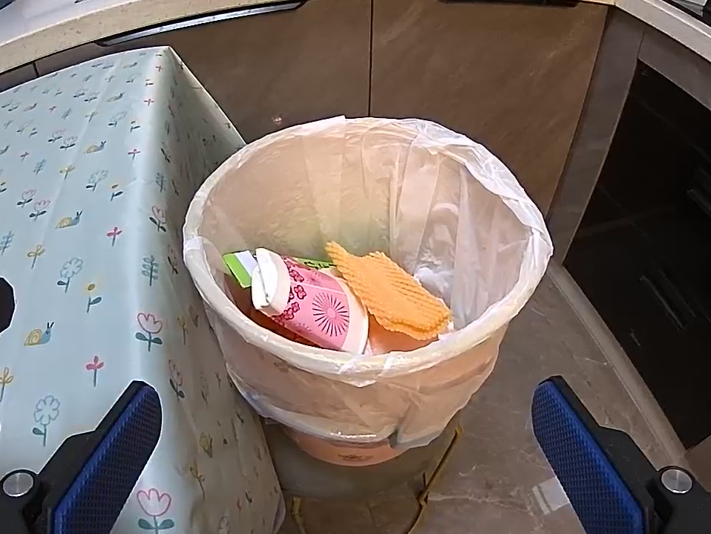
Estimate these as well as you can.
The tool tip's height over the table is 0.07 m.
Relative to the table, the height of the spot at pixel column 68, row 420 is 0.00 m.
